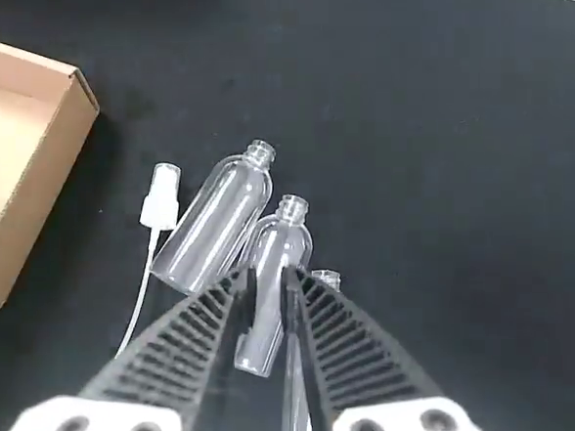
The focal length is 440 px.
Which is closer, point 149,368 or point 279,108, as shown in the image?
point 149,368

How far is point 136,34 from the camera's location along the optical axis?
1.077 feet

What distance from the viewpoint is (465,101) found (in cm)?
33.0

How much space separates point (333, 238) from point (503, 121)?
15.7 cm

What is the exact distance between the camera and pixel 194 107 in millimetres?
315

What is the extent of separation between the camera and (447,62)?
1.109 feet

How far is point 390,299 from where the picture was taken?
0.287m

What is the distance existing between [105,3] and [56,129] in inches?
4.96

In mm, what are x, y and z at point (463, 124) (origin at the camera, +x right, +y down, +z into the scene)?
(129, -67, 324)

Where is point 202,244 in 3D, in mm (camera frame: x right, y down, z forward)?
(-50, 17, 263)

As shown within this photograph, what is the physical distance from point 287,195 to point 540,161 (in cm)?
18.6

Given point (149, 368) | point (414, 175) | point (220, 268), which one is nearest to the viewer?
point (149, 368)

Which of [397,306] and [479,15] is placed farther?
[479,15]

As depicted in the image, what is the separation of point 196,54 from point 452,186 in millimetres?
208

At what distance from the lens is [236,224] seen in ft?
0.899

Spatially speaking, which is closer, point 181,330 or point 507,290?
point 181,330

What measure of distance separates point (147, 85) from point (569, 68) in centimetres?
32.2

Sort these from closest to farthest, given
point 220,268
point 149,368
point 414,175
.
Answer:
point 149,368, point 220,268, point 414,175

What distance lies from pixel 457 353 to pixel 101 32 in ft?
1.092

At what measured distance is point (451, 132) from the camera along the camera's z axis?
322 millimetres

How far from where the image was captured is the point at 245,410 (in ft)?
0.874

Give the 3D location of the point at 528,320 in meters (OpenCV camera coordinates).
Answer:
(0.157, 0.068, 0.290)

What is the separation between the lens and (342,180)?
30.7 centimetres
